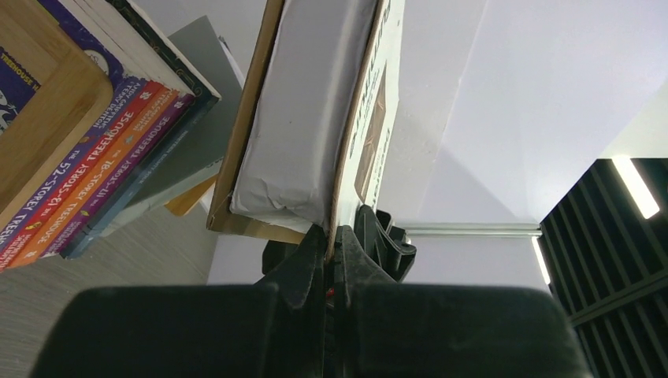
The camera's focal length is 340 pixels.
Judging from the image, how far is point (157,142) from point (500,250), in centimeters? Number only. 92.4
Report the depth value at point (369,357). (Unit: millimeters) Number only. 30
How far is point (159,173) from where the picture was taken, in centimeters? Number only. 35.4
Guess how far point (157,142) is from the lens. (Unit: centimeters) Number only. 29.2
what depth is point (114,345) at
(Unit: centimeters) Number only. 3.1
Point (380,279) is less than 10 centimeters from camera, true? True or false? true
